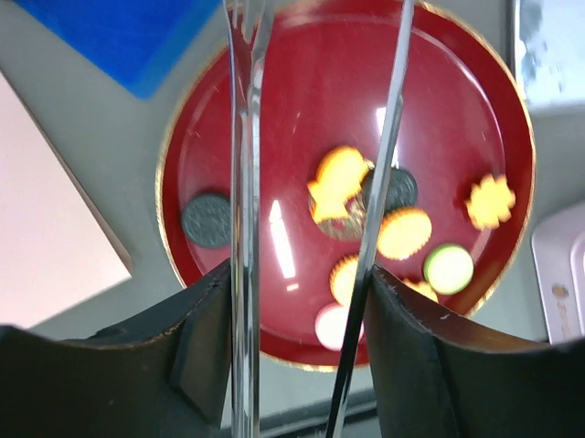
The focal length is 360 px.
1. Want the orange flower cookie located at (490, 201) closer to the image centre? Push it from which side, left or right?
right
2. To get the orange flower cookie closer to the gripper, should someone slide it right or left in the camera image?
left
